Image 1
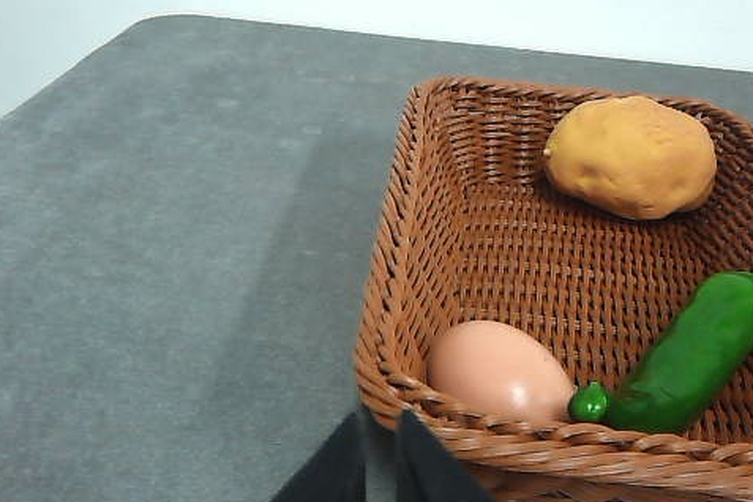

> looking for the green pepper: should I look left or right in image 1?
right
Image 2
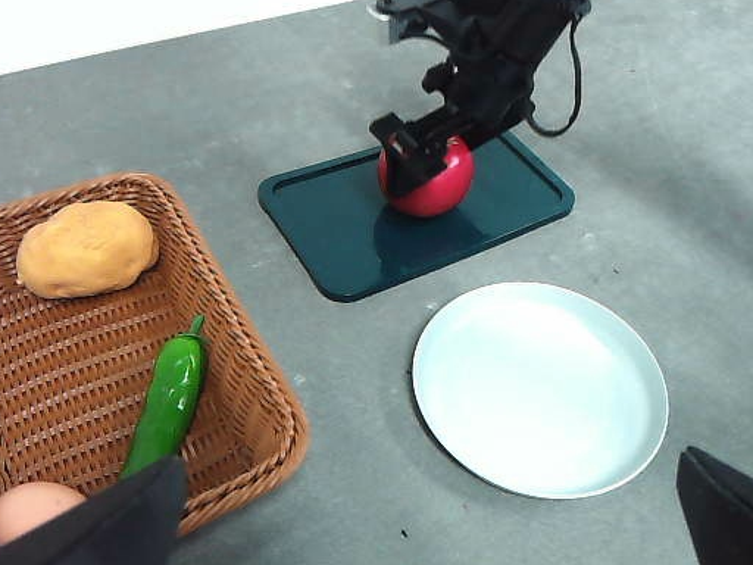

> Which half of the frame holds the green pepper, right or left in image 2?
left
